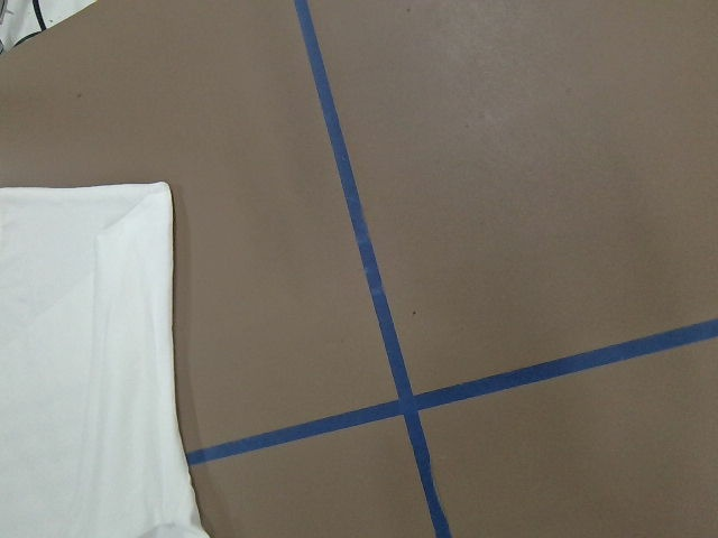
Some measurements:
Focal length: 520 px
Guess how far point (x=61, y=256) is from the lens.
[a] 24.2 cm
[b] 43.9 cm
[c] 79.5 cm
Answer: [b]
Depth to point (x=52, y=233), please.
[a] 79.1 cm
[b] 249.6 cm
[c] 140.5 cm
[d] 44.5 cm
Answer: [d]
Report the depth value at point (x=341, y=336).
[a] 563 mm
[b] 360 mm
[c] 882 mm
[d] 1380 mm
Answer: [b]
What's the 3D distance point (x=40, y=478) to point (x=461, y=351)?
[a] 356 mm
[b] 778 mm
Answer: [a]
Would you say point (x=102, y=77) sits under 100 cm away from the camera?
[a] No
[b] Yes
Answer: [b]
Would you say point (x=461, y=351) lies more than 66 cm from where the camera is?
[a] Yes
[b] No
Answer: [b]
